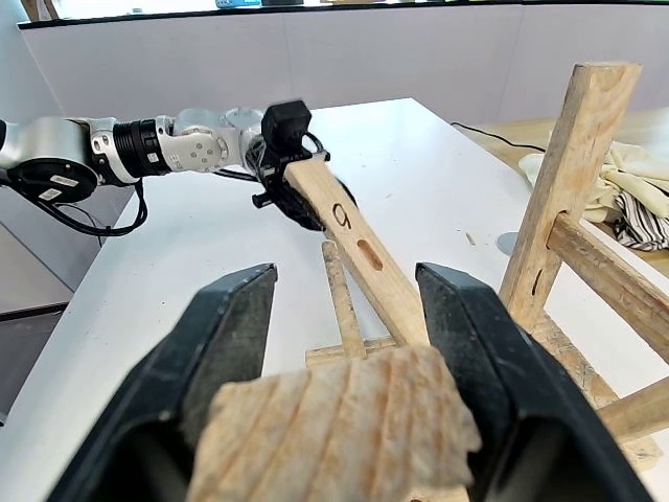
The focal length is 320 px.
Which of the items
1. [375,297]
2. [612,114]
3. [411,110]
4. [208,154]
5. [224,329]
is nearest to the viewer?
[224,329]

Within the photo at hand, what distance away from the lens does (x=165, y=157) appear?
34.8 cm

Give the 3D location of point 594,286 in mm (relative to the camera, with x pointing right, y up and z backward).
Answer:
(139, -14, -175)

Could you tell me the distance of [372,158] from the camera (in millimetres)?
670

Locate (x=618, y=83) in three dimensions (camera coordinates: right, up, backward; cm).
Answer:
(13.6, 8.7, -15.3)

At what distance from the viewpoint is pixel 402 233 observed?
0.460 m

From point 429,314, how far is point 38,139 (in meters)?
0.392

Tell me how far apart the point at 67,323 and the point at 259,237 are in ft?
0.800

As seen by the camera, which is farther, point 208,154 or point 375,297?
point 208,154

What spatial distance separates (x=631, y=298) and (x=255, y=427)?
0.609 feet

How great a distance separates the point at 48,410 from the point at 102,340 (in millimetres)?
76

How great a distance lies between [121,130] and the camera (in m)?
0.339

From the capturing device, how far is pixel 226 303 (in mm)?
69

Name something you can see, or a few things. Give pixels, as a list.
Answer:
- leg [361,257]

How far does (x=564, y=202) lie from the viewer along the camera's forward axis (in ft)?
0.638

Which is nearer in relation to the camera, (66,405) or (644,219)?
(66,405)

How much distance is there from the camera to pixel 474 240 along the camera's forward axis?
1.452 ft

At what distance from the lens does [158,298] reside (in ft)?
1.261
